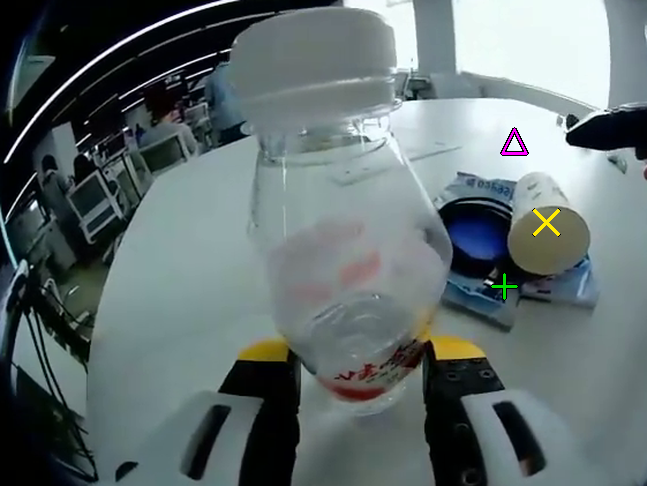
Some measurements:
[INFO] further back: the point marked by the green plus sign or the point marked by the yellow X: the point marked by the green plus sign
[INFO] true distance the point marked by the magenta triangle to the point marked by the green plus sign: 53.0 cm
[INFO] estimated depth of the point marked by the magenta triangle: 44.1 cm
